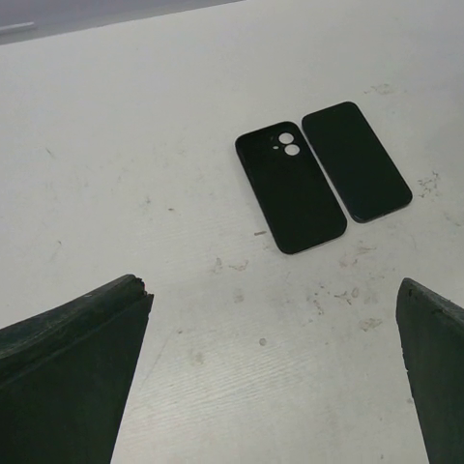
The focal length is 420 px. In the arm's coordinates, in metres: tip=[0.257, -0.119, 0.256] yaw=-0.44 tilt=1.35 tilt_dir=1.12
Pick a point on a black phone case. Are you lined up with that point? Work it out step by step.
Black phone case: pixel (304, 213)
Spot straight below the gripper: (268, 381)
Error right in the picture ~ 0.032 m
Error up in the picture ~ 0.167 m
Picture right, in the arm's axes = (cos(yaw), sin(yaw)) = (cos(-0.44), sin(-0.44)) = (0.905, -0.426)
Picture up, in the arm's axes = (-sin(yaw), cos(yaw)) = (0.426, 0.905)
Move = error right * picture right + error up * picture up = 0.032 * (0.905, -0.426) + 0.167 * (0.426, 0.905) = (0.100, 0.138) m
Goal = tip + move = (0.257, -0.119) + (0.100, 0.138) = (0.357, 0.019) m
Distance to move = sqrt(0.100**2 + 0.138**2) = 0.170 m
Lined up (within 0.02 m)? 0.170 >= 0.02, so no
